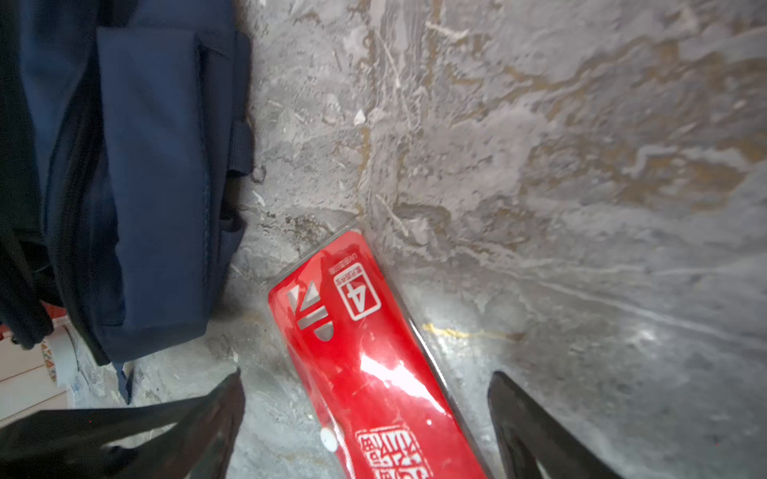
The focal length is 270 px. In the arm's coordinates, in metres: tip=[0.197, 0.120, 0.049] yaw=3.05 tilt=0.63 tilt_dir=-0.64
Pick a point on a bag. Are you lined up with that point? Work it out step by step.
Bag: at (134, 72)
Spot straight below the gripper: (396, 347)
Offset right in the picture ~ -0.100 m
Offset up in the picture ~ 0.110 m
Picture right, in the arm's axes = (cos(yaw), sin(yaw)) = (cos(3.05), sin(3.05)) = (-0.996, 0.091)
Picture up, in the arm's axes = (-sin(yaw), cos(yaw)) = (-0.091, -0.996)
Move = offset right * picture right + offset up * picture up = -0.100 * (-0.996, 0.091) + 0.110 * (-0.091, -0.996) = (0.090, -0.119) m
New position = tip + move = (0.197, 0.120) + (0.090, -0.119) = (0.287, 0.001) m
Distance to move = sqrt(0.090**2 + (-0.119)**2) = 0.149 m
Lined up (within 0.02 m)? 0.149 >= 0.02, so no
